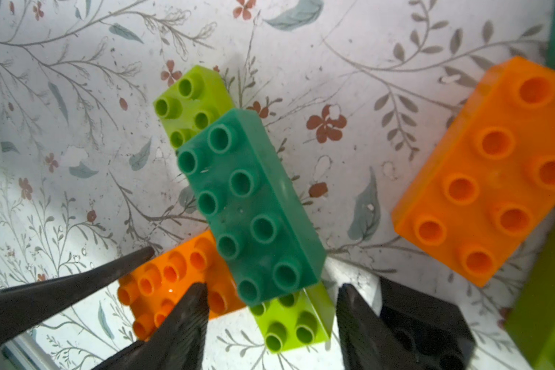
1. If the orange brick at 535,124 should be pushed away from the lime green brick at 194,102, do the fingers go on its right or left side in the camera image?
left
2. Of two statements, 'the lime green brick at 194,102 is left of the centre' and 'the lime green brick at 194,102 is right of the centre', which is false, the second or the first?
the second
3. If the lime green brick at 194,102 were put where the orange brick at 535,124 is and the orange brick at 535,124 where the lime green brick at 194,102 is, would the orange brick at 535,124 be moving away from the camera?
yes
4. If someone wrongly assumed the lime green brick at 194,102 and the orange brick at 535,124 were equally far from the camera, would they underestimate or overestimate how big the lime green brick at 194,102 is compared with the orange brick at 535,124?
underestimate
